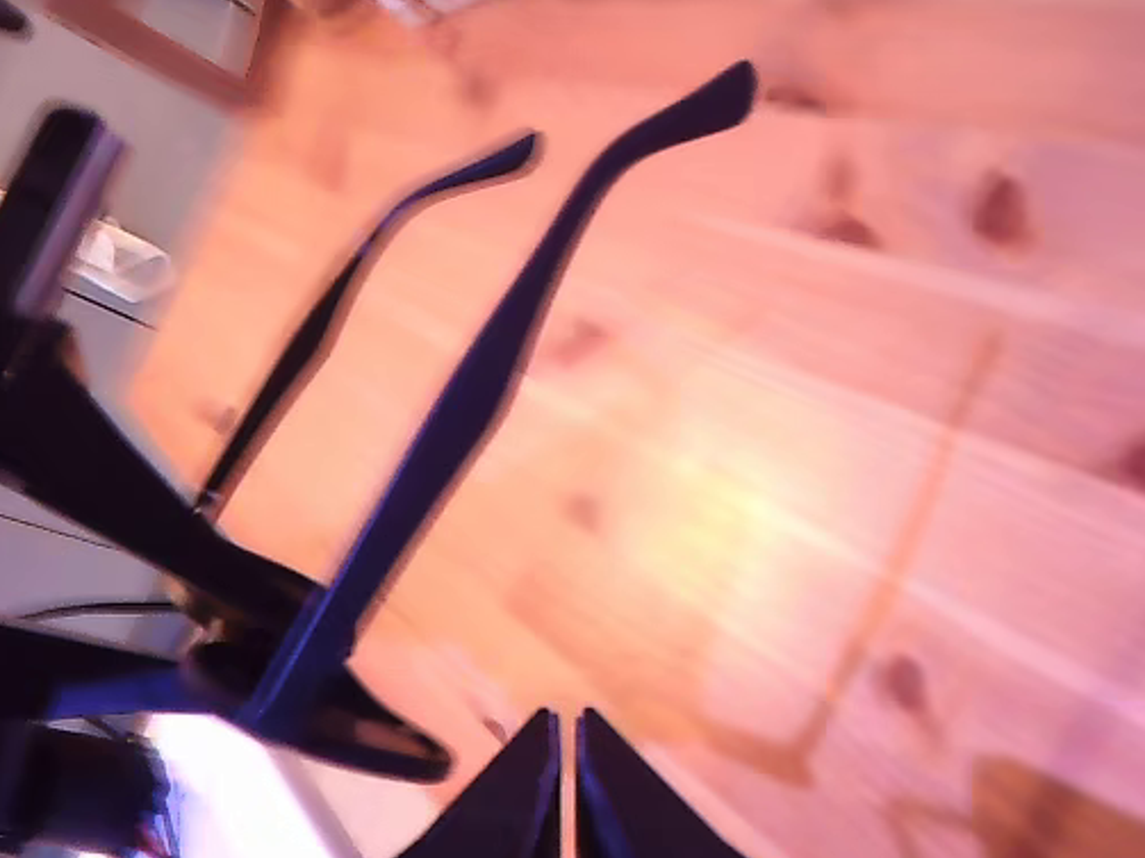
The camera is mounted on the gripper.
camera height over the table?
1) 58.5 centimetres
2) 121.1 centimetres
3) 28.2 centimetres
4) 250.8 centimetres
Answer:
3) 28.2 centimetres
